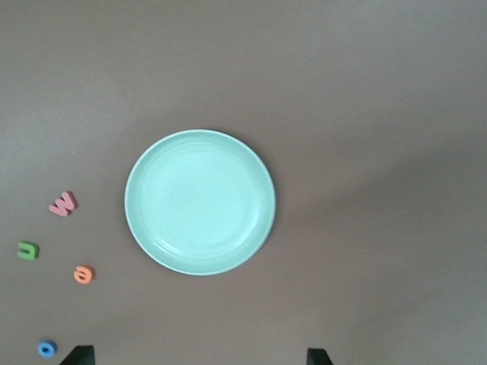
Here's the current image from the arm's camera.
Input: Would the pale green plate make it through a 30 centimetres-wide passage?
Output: yes
